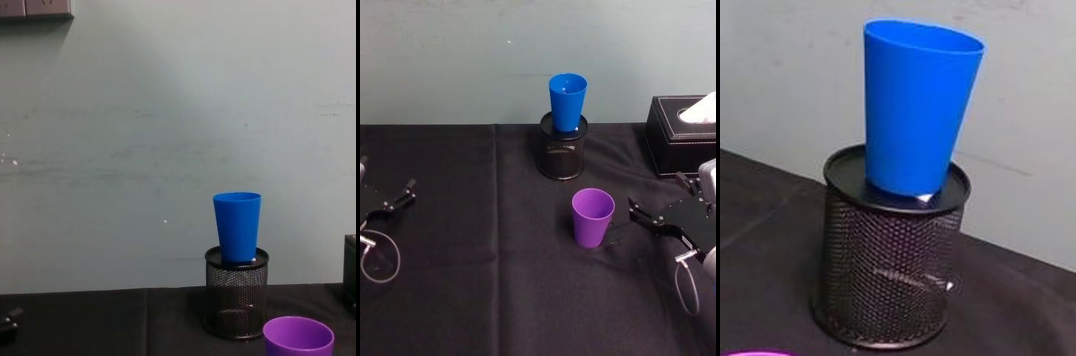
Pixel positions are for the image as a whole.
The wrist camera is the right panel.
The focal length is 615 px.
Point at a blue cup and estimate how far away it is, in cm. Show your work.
Position in the image: (919, 108)
Edges: (865, 105), (963, 121)
Apparent size = √((963 − 865)² + (121 − 105)²) = 99 px
Actual size ≈ 5.2 cm
Depth = focal length × actual size / apparent size = 615 × 5.2 / 99 = 32.3 cm
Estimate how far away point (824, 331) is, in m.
0.37
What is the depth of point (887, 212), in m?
0.32
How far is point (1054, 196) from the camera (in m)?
0.76
